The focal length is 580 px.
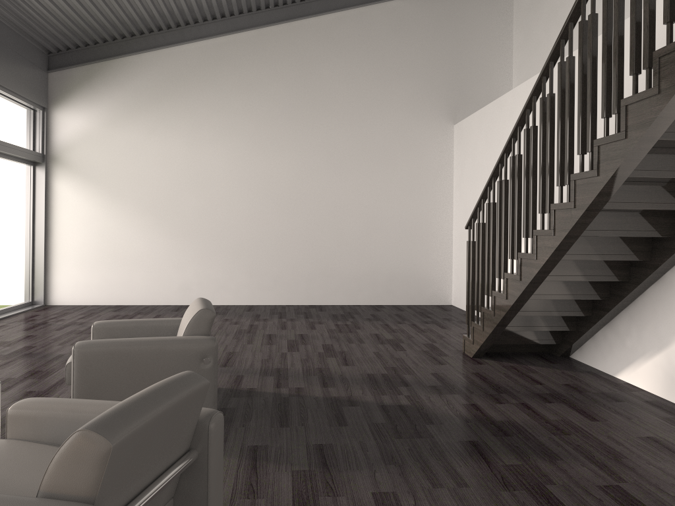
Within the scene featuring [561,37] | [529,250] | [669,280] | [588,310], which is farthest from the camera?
[529,250]

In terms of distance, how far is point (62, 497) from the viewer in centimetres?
147

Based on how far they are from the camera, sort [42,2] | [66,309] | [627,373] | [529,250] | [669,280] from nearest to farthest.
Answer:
[669,280] < [627,373] < [529,250] < [42,2] < [66,309]

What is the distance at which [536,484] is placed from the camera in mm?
2816

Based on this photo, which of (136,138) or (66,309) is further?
(136,138)

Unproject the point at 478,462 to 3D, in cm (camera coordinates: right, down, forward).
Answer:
(75, 122, 308)

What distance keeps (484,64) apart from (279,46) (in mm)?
3439

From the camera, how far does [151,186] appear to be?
9295 mm

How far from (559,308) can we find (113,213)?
22.8ft

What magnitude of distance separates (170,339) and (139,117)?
6.58 m

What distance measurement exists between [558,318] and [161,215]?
633 centimetres

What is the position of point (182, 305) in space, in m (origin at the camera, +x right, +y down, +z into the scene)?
(-2.47, 1.20, 9.31)

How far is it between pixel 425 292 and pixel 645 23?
7044 mm

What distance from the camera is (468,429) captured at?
358 cm

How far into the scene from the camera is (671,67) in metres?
2.78

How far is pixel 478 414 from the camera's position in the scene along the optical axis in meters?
3.88

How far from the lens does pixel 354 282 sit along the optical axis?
9591mm

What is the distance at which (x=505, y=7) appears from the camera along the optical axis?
387 inches

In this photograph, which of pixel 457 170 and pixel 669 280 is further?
pixel 457 170

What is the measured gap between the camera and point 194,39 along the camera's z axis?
9.27m

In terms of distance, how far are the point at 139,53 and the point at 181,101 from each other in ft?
3.23

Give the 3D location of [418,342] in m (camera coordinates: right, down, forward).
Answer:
(0.89, 1.23, 6.38)

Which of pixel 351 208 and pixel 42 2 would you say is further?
pixel 351 208
